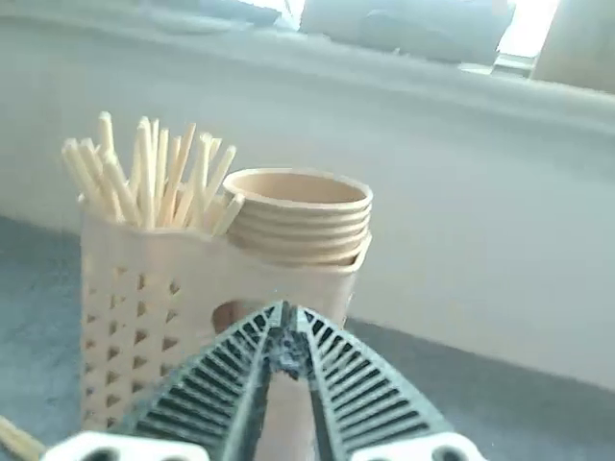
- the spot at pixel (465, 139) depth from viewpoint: 16 inches
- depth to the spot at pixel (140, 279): 9 inches
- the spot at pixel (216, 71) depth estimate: 18 inches
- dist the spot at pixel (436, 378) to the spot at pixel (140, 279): 12 inches
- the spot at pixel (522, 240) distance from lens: 17 inches
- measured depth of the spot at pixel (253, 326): 5 inches
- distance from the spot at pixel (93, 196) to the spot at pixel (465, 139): 13 inches
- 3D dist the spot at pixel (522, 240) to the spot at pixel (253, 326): 15 inches
